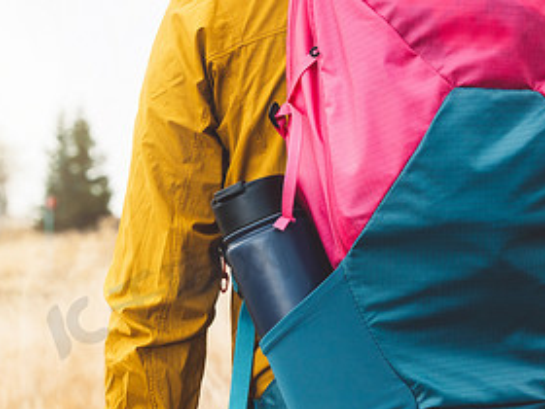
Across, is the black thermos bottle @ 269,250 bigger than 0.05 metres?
yep
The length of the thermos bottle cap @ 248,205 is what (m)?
around 0.076 metres
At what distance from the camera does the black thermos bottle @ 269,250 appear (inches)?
around 30.0 inches
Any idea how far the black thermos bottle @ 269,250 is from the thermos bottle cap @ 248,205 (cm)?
around 5.3 centimetres
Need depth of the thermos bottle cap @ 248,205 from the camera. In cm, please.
around 76.8 centimetres
